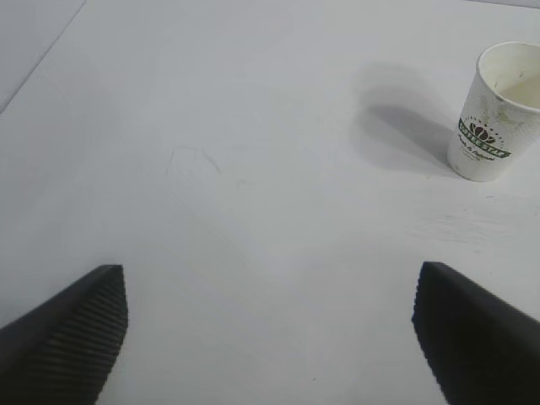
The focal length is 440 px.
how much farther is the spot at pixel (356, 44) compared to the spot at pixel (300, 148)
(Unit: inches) 4.1 inches
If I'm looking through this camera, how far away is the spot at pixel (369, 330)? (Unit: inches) 14.3 inches
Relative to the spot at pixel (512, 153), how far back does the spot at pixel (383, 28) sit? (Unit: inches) 7.7 inches
